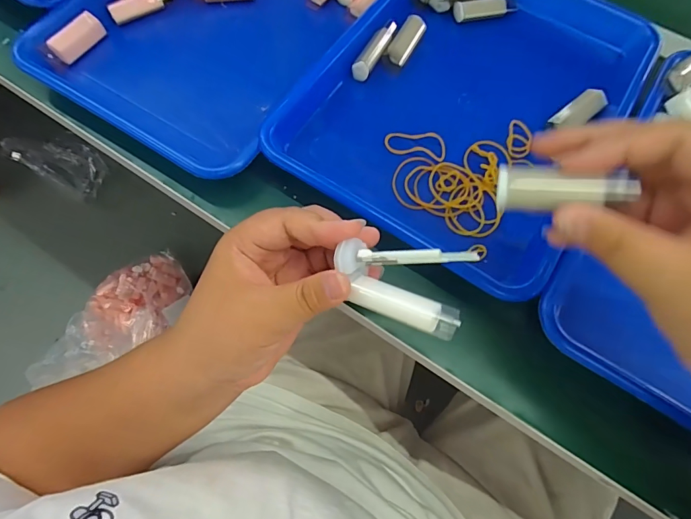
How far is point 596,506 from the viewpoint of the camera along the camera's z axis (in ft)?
1.444

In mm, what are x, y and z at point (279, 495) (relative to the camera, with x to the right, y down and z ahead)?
(-41, 147, 251)

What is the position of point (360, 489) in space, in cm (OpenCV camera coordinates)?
(1.3, 19.1, 33.5)

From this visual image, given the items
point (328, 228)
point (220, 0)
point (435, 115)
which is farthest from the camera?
point (220, 0)

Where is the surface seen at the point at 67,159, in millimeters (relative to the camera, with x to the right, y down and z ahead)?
(-782, -281, 1133)

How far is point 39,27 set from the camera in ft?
1.192

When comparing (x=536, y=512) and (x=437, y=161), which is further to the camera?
(x=536, y=512)

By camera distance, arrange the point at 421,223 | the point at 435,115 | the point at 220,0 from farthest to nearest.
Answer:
the point at 220,0 > the point at 435,115 > the point at 421,223

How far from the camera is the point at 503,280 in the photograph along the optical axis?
0.301 meters

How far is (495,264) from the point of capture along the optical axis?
1.014 ft

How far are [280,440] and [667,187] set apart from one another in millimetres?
363

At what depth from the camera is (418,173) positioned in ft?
1.110

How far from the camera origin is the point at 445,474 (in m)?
0.455

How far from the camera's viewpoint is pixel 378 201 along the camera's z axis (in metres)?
0.330

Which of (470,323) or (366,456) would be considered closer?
(470,323)

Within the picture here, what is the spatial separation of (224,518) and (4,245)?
4.825ft

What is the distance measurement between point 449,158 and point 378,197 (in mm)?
74

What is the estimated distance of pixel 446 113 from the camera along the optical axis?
1.190ft

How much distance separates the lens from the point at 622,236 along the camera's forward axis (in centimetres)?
18.6

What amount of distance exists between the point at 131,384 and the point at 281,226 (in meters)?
0.153

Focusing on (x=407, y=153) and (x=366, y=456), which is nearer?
(x=407, y=153)

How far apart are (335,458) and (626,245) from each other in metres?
0.305

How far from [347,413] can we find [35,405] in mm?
288
